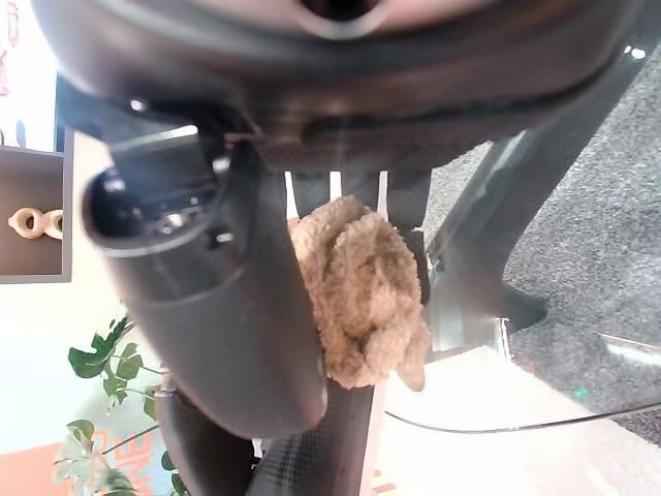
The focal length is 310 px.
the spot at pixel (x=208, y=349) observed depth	0.065m.
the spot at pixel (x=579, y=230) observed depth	0.493m.
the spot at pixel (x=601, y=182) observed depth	0.468m.
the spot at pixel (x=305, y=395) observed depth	0.084m.
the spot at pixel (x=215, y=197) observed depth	0.054m.
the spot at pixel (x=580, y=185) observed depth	0.490m.
